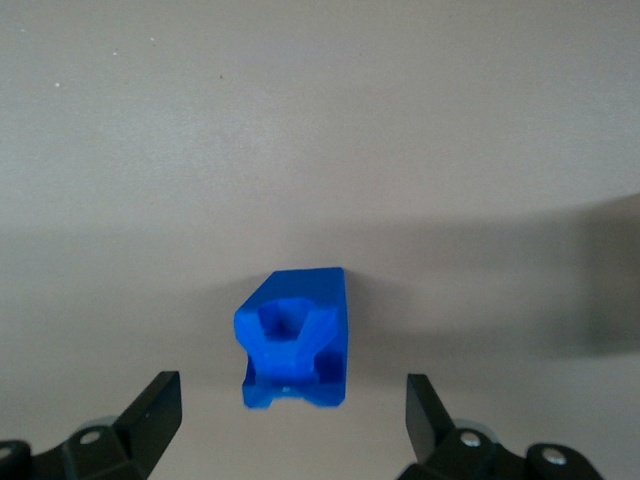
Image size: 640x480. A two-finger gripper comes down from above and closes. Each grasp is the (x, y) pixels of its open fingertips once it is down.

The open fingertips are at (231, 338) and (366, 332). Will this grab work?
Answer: Yes

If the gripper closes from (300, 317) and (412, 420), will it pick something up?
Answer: No

